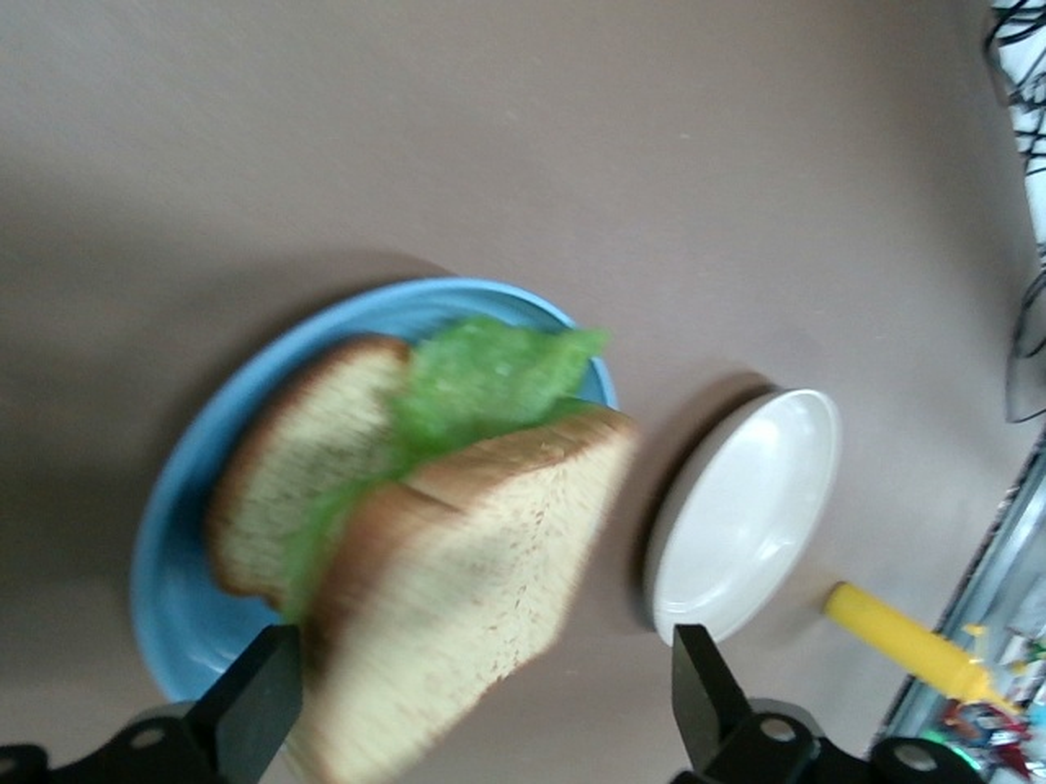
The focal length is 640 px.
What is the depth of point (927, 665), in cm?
53.8
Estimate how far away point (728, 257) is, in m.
0.346
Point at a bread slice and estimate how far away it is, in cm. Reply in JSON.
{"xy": [321, 433], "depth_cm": 20.9}
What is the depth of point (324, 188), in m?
0.201
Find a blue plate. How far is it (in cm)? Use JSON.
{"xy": [193, 628], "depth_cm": 21.3}
